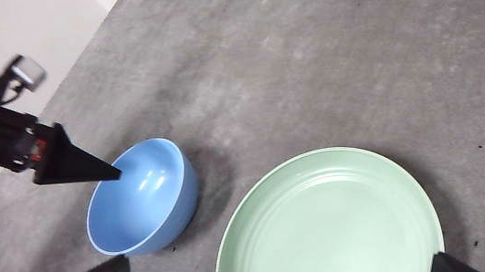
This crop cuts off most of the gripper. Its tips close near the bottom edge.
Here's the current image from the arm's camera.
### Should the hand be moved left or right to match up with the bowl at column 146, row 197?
left

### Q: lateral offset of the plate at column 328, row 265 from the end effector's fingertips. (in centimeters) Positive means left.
-4.0

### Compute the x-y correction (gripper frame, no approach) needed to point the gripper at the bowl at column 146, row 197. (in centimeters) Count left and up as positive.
(16.2, -14.2)

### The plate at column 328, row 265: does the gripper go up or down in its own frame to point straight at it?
down

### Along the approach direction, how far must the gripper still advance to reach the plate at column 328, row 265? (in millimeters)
193

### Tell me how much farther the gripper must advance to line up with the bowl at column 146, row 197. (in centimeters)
34.8

